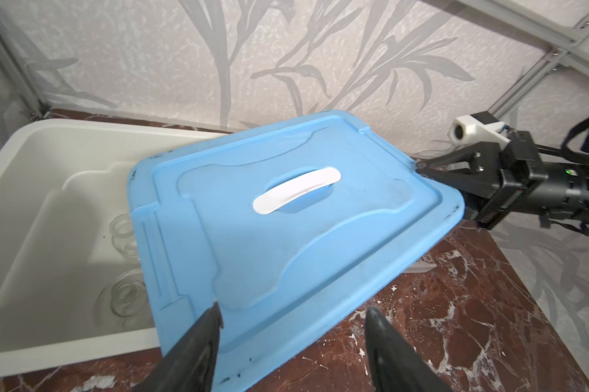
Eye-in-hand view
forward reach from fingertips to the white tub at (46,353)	3.2 cm
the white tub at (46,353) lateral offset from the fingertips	16.9 cm left
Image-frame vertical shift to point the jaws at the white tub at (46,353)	down
